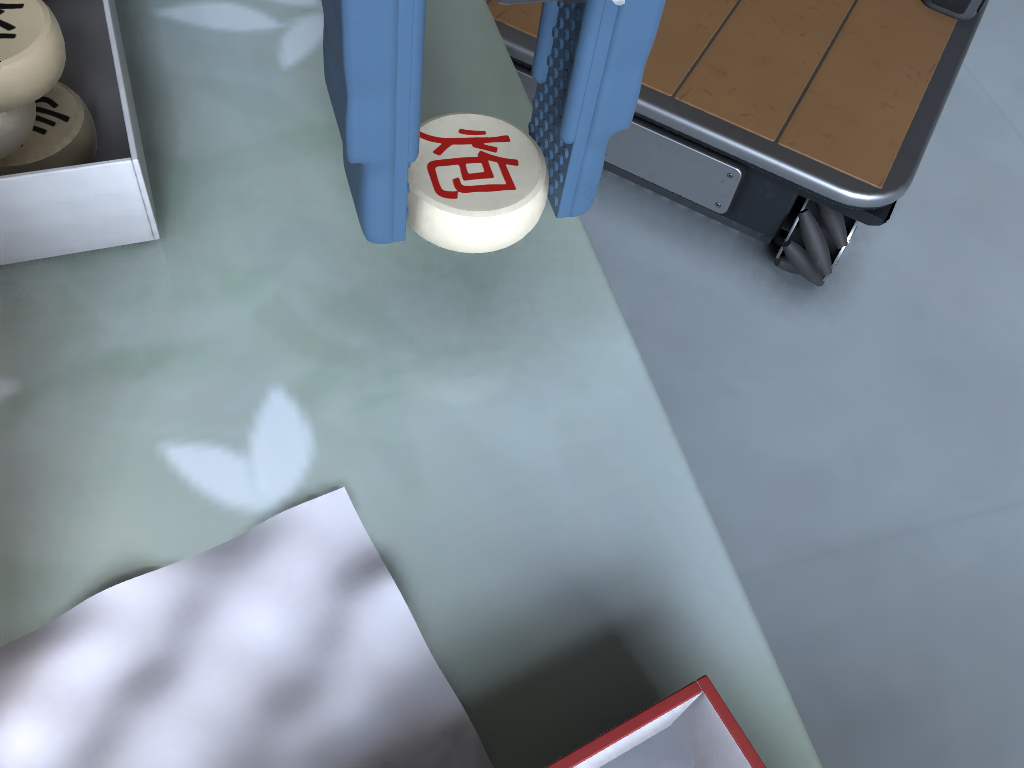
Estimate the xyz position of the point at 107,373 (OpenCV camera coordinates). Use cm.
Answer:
(-10.5, -0.3, 25.3)

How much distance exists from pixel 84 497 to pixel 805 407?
2.184 feet

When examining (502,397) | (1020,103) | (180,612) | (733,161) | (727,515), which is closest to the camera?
(180,612)

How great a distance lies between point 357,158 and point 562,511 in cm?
9.9

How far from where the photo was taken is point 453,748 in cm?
20.9

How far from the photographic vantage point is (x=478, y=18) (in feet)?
1.147

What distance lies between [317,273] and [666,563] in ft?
0.415

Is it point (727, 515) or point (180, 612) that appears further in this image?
point (727, 515)

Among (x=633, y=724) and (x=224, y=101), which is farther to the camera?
(x=224, y=101)

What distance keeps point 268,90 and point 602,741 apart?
0.757ft

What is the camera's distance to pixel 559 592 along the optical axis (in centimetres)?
23.4

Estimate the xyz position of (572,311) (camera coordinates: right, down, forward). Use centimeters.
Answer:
(1.7, -2.1, 28.1)

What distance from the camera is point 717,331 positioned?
0.836 meters

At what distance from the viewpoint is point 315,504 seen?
23.7 centimetres

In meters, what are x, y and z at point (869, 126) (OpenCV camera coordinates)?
(0.290, -0.209, 0.791)

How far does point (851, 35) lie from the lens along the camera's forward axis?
85.5 cm

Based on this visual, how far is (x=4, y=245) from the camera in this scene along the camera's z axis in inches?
10.31

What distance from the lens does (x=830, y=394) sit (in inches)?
32.01

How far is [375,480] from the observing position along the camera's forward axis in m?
0.244

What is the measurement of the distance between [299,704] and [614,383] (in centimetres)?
11.7

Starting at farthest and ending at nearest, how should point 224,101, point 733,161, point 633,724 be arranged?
point 733,161, point 224,101, point 633,724

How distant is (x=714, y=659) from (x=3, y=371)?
19.2cm
